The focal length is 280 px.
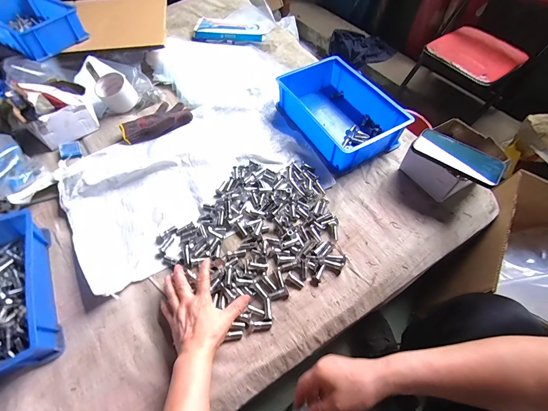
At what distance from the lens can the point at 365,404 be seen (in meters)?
0.320

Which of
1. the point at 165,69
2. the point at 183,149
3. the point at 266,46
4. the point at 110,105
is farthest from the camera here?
the point at 266,46

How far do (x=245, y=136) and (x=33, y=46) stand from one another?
0.594 meters

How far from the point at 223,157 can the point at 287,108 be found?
22.2 cm

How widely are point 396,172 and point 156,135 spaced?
0.587m

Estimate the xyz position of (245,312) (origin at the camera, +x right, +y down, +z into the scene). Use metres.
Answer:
(-0.048, 0.181, 0.468)

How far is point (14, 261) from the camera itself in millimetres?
486

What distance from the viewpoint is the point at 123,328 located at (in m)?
0.463

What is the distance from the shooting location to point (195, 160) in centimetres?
64.8

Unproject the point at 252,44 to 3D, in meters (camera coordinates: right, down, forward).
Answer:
(-0.071, -0.542, 0.933)

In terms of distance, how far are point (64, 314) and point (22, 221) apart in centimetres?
18.1

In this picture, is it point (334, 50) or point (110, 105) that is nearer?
point (110, 105)

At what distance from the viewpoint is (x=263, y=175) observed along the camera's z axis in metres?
0.624

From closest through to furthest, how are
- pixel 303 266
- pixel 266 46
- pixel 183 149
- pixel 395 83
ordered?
1. pixel 303 266
2. pixel 183 149
3. pixel 266 46
4. pixel 395 83

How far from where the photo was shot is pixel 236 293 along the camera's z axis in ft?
1.603

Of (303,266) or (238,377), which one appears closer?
(238,377)

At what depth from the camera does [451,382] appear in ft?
0.998

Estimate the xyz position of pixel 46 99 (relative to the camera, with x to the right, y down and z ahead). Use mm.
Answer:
(-514, -238, 626)

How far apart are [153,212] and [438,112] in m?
1.174

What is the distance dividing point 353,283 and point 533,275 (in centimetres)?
44.6

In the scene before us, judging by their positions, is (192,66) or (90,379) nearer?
(90,379)

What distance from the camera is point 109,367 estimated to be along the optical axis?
432 millimetres

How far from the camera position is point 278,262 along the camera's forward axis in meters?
0.520
